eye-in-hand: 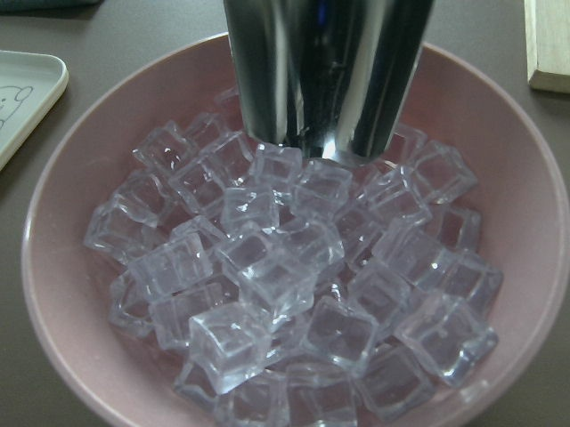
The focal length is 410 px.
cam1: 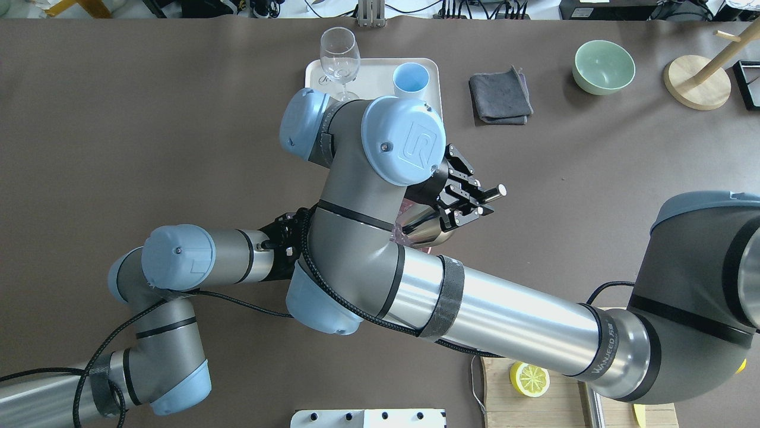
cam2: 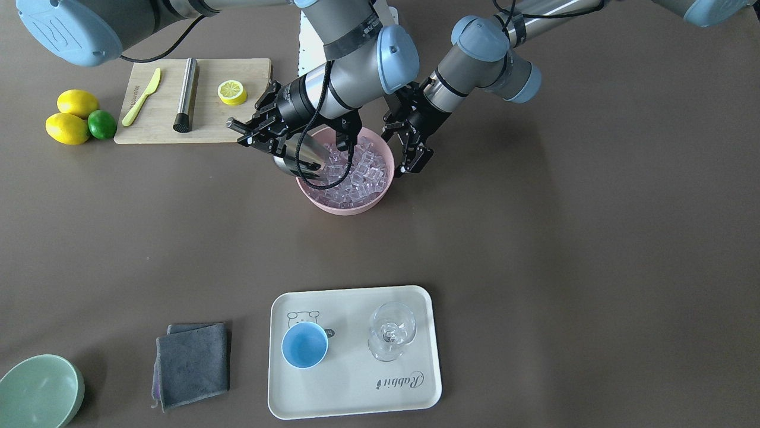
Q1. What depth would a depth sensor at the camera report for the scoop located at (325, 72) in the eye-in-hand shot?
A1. About 11.7 centimetres.

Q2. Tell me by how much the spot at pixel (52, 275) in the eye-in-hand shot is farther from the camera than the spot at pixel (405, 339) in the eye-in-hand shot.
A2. About 2.6 centimetres.

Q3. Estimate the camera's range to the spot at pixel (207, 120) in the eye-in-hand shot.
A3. About 24.6 centimetres.

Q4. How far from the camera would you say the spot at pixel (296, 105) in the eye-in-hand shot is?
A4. About 12.7 centimetres.

